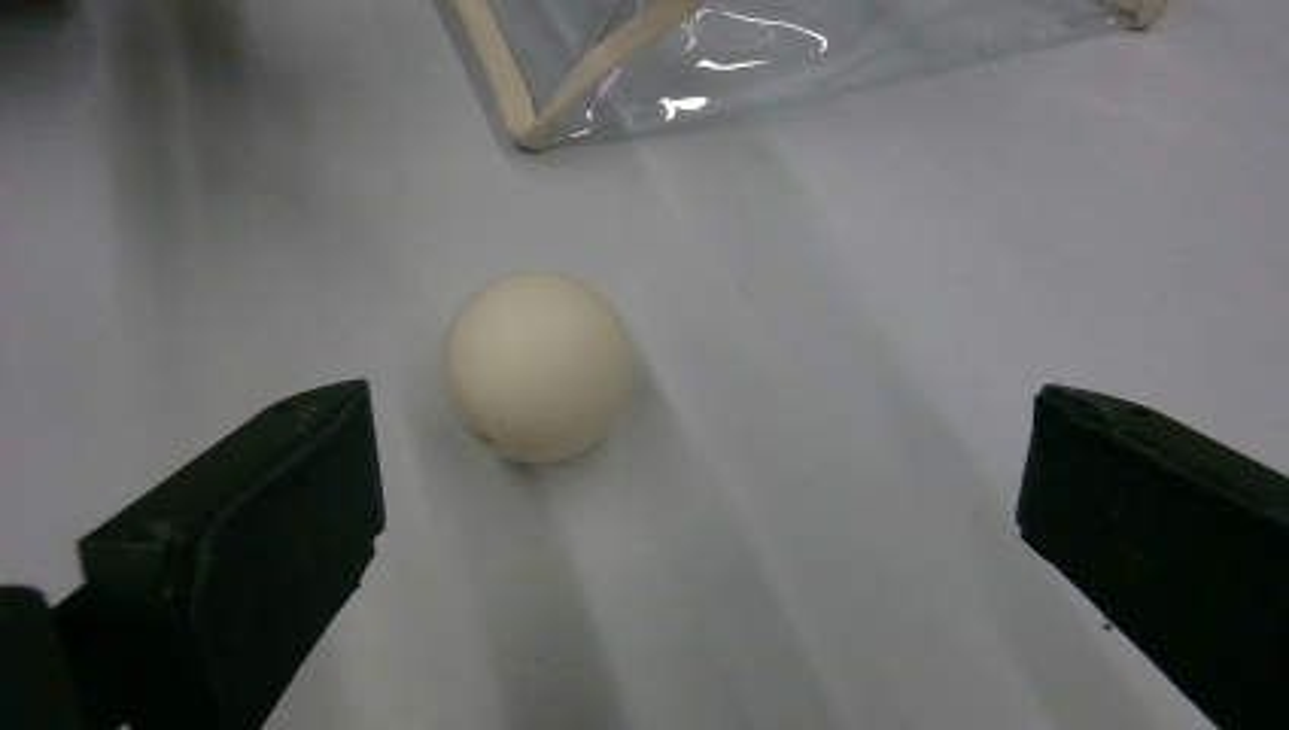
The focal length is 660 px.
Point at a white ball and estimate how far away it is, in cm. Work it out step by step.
Location: (539, 360)
Endpoints: (470, 298), (603, 432)
Span in pixels = sqrt((603 - 470)^2 + (432 - 298)^2) = 189 px
True span ≈ 3.7 cm
Depth = focal length * true span / span in pixels = 660 * 3.7 / 189 = 12.9 cm
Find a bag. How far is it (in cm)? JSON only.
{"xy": [606, 68], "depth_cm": 18.0}
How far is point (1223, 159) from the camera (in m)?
0.213
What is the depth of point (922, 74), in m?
0.228
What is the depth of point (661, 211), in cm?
19.0
